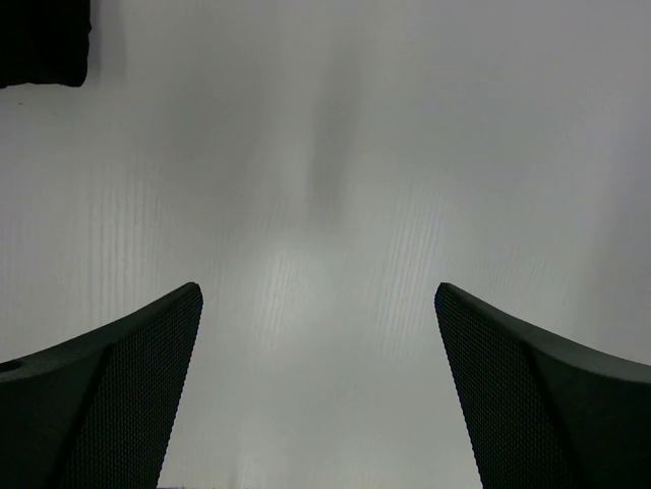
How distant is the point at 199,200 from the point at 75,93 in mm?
106

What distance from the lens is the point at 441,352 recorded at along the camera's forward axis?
1.131 feet

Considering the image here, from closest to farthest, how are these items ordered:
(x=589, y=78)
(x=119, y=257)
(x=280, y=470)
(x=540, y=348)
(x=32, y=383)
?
(x=32, y=383)
(x=540, y=348)
(x=119, y=257)
(x=589, y=78)
(x=280, y=470)

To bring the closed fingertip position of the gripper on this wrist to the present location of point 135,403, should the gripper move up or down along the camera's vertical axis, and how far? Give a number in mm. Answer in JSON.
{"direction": "down", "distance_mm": 21}

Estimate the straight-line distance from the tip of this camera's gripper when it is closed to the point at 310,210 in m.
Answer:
0.161

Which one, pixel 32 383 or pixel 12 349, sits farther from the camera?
pixel 12 349

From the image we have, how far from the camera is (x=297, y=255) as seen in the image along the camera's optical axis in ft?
1.015

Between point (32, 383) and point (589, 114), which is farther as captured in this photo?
point (589, 114)

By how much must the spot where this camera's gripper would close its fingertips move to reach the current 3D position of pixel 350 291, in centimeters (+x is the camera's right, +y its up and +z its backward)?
(2.3, -1.8, -17.2)

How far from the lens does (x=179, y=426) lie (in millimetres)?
324

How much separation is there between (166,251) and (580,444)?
27.9 cm

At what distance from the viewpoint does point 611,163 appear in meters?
0.330

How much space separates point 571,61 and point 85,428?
0.376 meters

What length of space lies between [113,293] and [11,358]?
89mm

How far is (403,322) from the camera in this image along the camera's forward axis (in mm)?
334

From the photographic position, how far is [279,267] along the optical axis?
0.309 meters

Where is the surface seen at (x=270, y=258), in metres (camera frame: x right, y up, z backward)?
(-0.043, -0.009, -0.307)

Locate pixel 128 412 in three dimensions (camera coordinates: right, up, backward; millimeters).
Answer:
(-48, -40, -96)

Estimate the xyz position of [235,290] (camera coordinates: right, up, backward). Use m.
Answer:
(-0.070, -0.034, -0.308)

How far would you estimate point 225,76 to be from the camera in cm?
27.6

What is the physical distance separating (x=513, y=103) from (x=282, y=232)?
0.674 ft

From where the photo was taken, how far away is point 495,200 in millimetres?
323

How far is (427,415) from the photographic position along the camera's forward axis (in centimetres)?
35.6

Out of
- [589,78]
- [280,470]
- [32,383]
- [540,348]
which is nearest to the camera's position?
[32,383]

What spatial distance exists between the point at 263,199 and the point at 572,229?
261mm

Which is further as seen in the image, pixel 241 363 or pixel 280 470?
pixel 280 470

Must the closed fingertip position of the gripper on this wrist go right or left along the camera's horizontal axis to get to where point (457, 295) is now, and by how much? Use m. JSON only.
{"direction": "right", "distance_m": 0.048}
